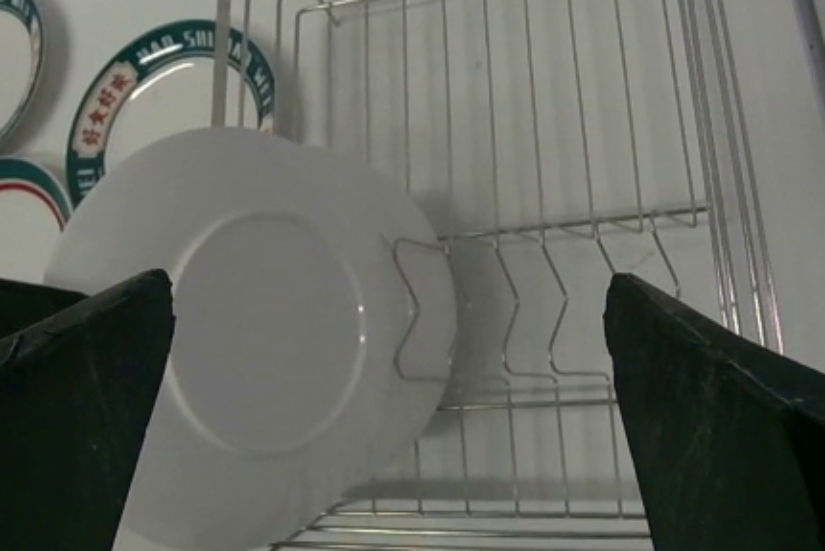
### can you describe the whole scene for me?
a metal wire rack sits on a pale surface, with a big plain white plate leaning in its left side. a few white plates with green rims are at the upper left, one of them with lettering on its rim. two dark gripper fingers come in from the left and right edges.

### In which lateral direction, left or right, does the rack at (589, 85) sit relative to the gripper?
Right.

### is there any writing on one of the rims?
yes, there is

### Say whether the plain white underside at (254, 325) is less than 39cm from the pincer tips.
Yes.

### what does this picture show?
it's a gripper's view of a wire dish rack holding a white plate, with more dishes off to the side.

